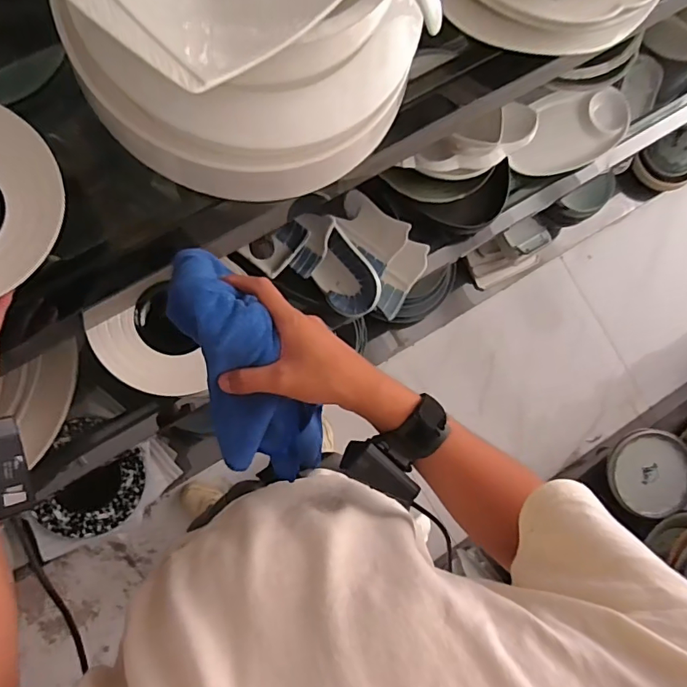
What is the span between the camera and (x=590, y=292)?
67.82 inches

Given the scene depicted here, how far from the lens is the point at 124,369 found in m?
0.595

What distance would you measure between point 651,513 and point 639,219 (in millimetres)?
992

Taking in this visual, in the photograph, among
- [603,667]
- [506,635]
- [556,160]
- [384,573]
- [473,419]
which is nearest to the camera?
[603,667]

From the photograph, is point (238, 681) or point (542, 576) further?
point (542, 576)

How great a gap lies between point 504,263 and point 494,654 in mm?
1306

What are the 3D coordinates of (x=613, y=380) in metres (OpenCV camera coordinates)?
(0.866, 0.133, 1.519)

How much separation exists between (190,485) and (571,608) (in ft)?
4.092

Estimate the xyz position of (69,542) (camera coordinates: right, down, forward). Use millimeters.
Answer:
(-635, 470, 1063)

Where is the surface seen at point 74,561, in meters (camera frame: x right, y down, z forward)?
(-0.743, 0.612, 1.258)

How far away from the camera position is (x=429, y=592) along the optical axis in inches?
9.65

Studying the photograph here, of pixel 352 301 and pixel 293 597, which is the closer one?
pixel 293 597

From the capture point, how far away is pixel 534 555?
305 millimetres

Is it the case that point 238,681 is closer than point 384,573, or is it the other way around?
point 238,681

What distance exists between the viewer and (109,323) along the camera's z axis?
1.944 feet

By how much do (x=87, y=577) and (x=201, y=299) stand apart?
1.278 meters

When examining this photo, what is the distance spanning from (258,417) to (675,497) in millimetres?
1434

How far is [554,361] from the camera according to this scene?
4.872 ft

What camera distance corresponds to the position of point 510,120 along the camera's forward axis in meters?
0.756

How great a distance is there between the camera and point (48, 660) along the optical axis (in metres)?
1.217

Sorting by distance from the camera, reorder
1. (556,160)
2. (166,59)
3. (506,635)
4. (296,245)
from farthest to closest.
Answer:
(556,160)
(296,245)
(166,59)
(506,635)

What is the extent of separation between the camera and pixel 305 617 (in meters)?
0.254

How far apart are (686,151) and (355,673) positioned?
185.2 centimetres
